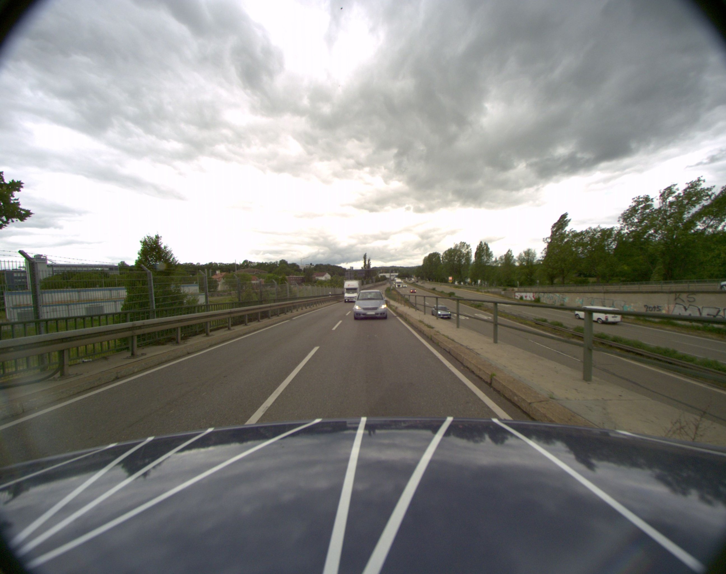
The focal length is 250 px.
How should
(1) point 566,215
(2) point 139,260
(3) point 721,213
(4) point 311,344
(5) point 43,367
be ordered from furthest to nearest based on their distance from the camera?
1. (1) point 566,215
2. (3) point 721,213
3. (2) point 139,260
4. (4) point 311,344
5. (5) point 43,367

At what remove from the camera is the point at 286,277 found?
26677 mm

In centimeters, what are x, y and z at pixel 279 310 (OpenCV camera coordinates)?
(-504, 124, 1506)

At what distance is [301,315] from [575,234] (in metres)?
60.5

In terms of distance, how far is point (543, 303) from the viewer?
4991cm

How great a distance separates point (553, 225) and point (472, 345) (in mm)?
80448

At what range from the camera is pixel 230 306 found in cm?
1093

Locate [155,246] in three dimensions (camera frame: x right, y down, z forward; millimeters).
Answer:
(-8714, -1790, 10613)

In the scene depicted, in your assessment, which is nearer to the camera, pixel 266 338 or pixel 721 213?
pixel 266 338

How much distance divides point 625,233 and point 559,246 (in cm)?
1267

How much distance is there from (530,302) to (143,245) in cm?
6004

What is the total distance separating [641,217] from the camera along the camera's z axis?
144 ft

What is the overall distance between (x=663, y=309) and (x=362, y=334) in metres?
40.4

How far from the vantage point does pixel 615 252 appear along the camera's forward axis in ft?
160

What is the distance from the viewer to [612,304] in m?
36.2

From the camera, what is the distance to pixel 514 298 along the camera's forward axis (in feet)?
200

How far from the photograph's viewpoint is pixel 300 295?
22.7 m

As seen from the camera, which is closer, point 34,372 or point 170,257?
point 34,372

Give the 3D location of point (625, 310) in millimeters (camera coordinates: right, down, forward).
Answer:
(30149, 2333, 29399)

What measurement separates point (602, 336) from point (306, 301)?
2488 centimetres

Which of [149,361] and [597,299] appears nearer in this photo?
[149,361]

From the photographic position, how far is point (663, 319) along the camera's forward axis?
29.6 metres

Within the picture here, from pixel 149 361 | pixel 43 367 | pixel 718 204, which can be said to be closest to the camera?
pixel 43 367
